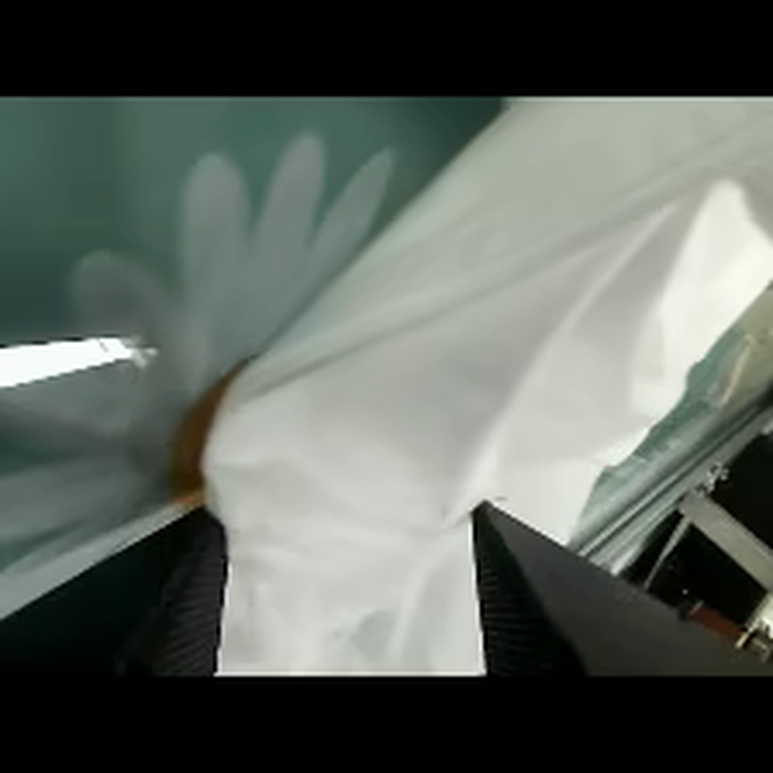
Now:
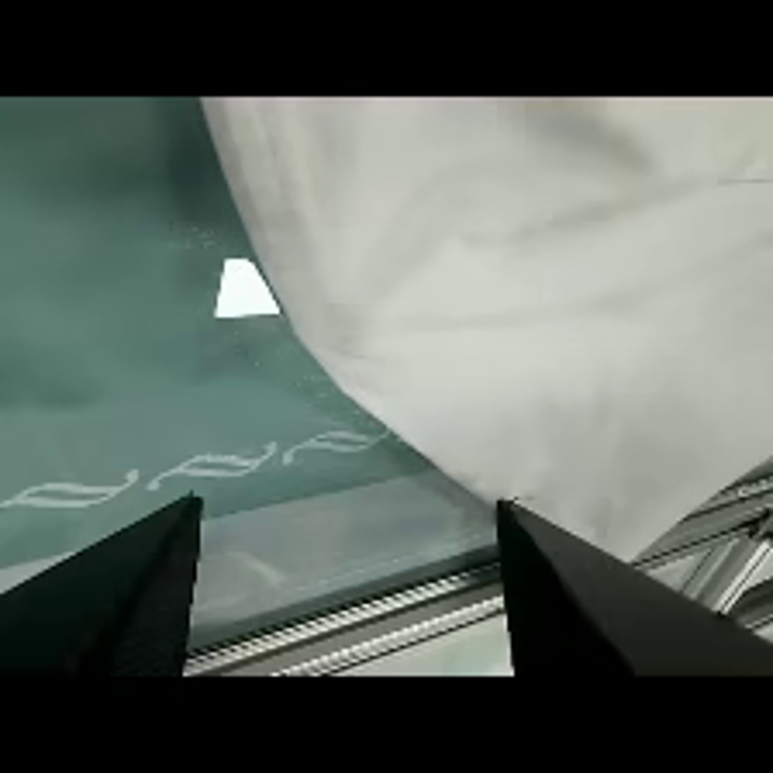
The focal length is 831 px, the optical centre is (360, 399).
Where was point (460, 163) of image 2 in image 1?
[269, 544]
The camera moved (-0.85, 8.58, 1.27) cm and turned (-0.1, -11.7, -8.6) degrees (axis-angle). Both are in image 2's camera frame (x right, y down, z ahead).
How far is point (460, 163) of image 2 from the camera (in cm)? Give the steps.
Same point in image 1: (269, 544)
Lens distortion: small
With the camera's turn undone = (269, 544) rotated by (0.1, 11.7, 8.6) degrees = (418, 539)
Shift in y = 539 − 163 = 376 px
Pixels from centre = 539 − 399 = 140 px
Depth = (focal length × move down − pixels from centre × move ahead) / shift = (831 × 8.58 − 140 × 1.27) / 376 = (7129.98 − 177.8) / 376 = 6952.18 / 376 = 18.5 cm
